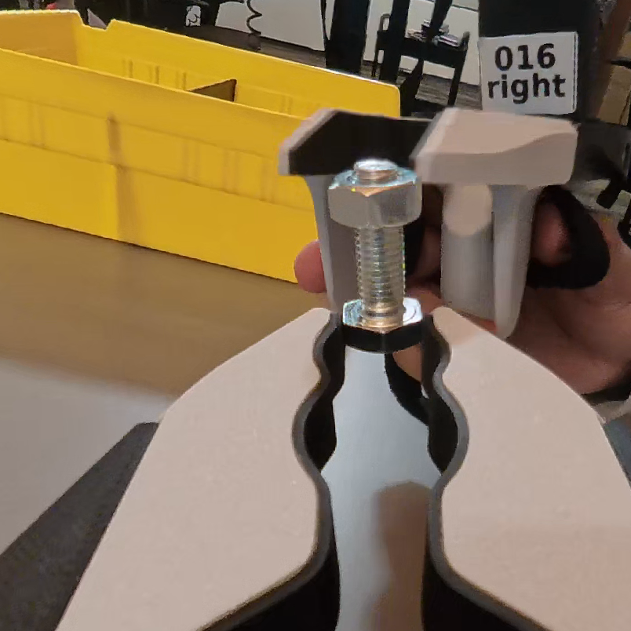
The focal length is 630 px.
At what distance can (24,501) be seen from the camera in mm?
231

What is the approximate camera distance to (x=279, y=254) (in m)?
0.400

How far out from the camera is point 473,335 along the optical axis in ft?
0.368

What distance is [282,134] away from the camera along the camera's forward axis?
14.05 inches

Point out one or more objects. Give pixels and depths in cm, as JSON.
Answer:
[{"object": "upright bolt", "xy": [374, 264], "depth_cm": 12.5}]
